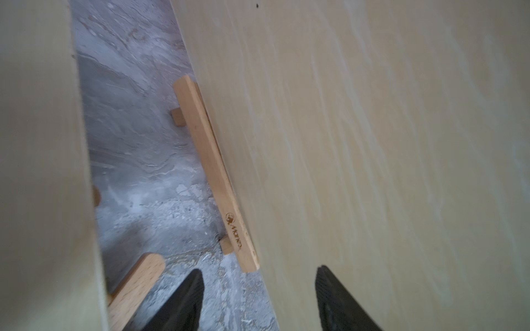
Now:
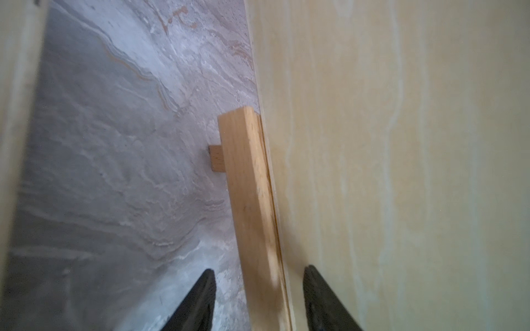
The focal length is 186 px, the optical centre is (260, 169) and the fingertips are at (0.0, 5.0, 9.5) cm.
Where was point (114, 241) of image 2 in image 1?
[123, 161]
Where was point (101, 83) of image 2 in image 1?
[98, 84]
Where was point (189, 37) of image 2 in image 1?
[142, 46]
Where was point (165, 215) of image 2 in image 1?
[149, 150]
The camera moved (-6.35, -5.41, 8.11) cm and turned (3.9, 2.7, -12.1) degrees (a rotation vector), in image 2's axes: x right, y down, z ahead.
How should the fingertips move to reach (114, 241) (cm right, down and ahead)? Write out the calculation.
Same point in image 1: (123, 161)
Lens distortion: small
Corrected for the turn = (123, 161) rotated by (-3.9, -2.7, 12.1) degrees = (114, 143)
Shift in y = 143 − 241 = -98 px
Pixels from centre = 143 − 169 = -26 px
Depth = (focal length × move down − pixels from centre × move ahead) ÷ shift = (186 × (-5.41) − (-26) × 8.11) ÷ (-98) = (-1006.26 − (-210.86)) ÷ (-98) = -795.4 ÷ (-98) = 8.1 cm
Right of the camera ≈ -6.4 cm
Down from the camera ≈ 3.0 cm
From the fingertips = (right, down, depth) − fingertips = (-6.4, 3.0, 8.1) − (0.0, 5.0, 9.5) = (-6.4, -2.0, -1.4) cm
Would closing now pinch that exact spot? no
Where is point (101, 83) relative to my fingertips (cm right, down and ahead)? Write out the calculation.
Same point in image 1: (98, 84)
Lens distortion: small, but non-square pixels can throw off triangulation
Depth ≈ 9.0 cm
Right of the camera ≈ -7.7 cm
Down from the camera ≈ -3.9 cm
From the fingertips = (right, down, depth) − fingertips = (-7.7, -3.9, 9.0) − (0.0, 5.0, 9.5) = (-7.7, -8.9, -0.5) cm
Would closing now pinch that exact spot? no
